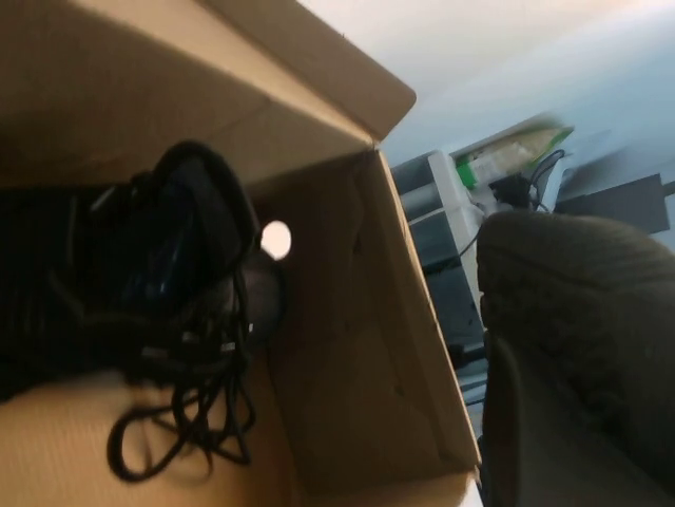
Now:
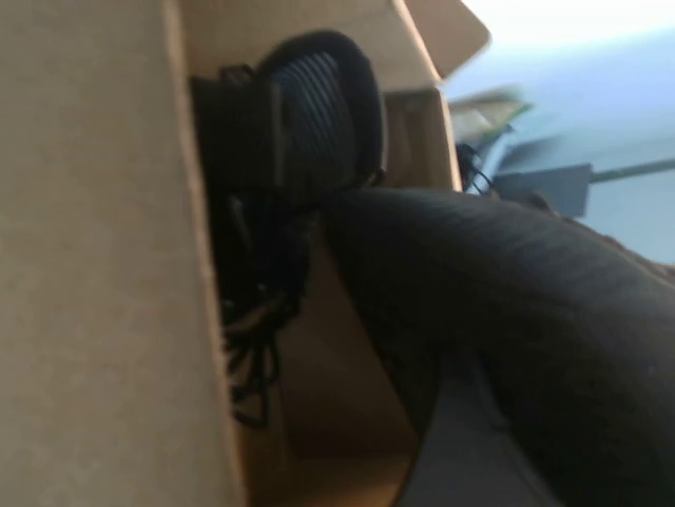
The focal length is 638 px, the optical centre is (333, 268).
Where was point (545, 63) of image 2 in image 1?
[572, 88]
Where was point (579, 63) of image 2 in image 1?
[608, 81]
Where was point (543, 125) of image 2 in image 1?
[596, 144]
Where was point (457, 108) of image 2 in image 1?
[493, 145]
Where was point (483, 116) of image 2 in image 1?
[524, 147]
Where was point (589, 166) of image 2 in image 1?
[658, 178]
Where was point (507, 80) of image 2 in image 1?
[539, 110]
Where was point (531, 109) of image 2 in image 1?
[573, 132]
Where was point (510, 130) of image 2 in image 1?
[565, 154]
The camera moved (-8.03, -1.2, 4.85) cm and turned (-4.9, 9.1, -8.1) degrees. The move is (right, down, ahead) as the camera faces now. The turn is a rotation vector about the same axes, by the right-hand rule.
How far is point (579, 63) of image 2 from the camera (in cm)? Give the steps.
Match in image 1: (608, 81)
Lens distortion: small
Without the rotation = (608, 81) rotated by (4.9, -9.1, 8.1) degrees = (526, 66)
Parallax in x = 526 - 579 = -53 px
Pixels from centre = 526 - 333 = 193 px
Depth = (focal length * move right - pixels from centre * move ahead) / parallax = (638 * (-8.03) - 193 * 4.85) / (-53) = (-5123.14 - 936.05) / (-53) = -6059.19 / (-53) = 114.3 cm
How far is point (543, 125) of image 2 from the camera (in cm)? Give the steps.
Match in image 1: (596, 144)
Lens distortion: small
Without the rotation = (596, 144) rotated by (4.9, -9.1, 8.1) degrees = (505, 125)
Parallax in x = 505 - 543 = -38 px
Pixels from centre = 505 - 333 = 172 px
Depth = (focal length * move right - pixels from centre * move ahead) / parallax = (638 * (-8.03) - 172 * 4.85) / (-38) = (-5123.14 - 834.2) / (-38) = -5957.34 / (-38) = 156.8 cm
